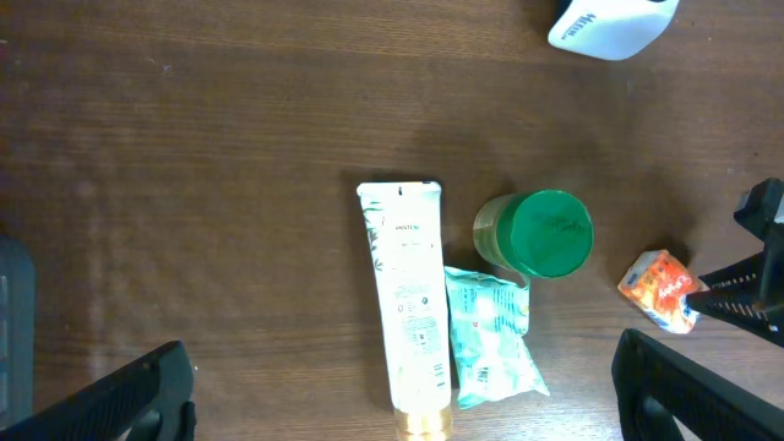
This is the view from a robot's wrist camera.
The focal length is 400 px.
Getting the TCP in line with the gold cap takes 2.1 cm to the right and 21.0 cm down.
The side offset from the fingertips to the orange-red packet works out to 24.5 cm to the right.
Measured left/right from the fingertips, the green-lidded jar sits 10.3 cm to the right.
